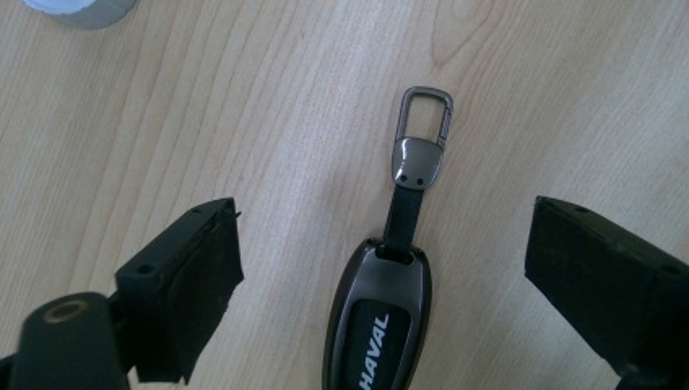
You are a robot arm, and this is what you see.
Which is more close to camera, the dark grey key fob @ column 374, row 324 or point column 619, row 337?
point column 619, row 337

Which has the larger distance to the camera, point column 509, row 330 or point column 182, row 314?
point column 509, row 330

